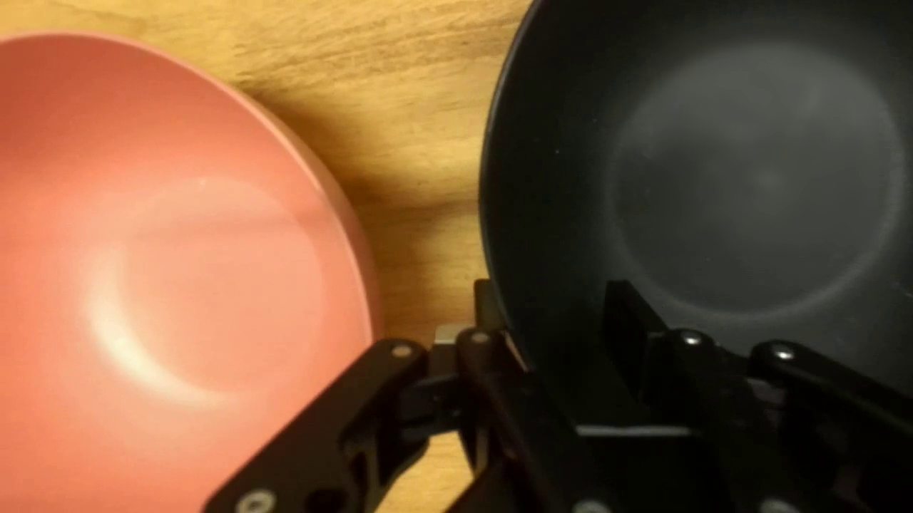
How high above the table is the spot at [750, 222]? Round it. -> 0 cm
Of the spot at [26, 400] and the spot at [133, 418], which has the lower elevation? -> the spot at [133, 418]
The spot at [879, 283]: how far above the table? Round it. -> 0 cm
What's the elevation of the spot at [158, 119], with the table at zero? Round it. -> 3 cm
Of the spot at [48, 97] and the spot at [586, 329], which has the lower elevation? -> the spot at [586, 329]
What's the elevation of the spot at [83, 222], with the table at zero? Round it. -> 2 cm
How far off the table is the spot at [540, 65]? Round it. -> 4 cm
